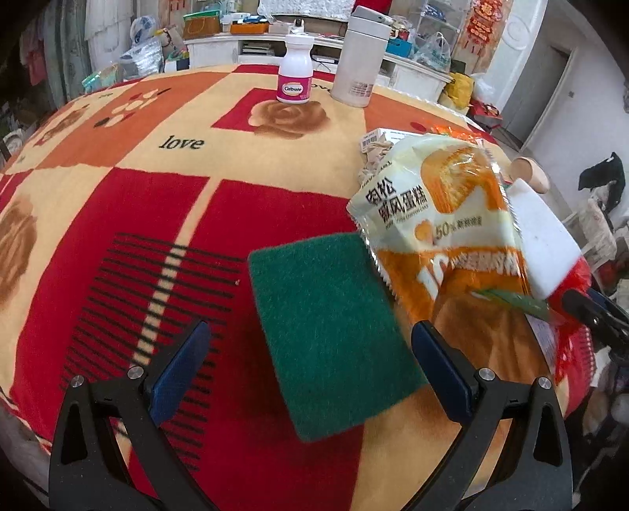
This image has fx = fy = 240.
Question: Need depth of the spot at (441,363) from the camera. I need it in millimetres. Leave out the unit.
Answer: 79

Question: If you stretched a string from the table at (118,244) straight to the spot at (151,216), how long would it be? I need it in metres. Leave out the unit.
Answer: 0.035

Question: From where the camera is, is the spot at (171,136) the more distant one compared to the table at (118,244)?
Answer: yes

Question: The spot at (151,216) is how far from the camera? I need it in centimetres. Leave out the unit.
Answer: 16.0

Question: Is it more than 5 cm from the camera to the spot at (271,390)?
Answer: yes

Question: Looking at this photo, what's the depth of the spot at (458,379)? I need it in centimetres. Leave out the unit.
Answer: 6.5

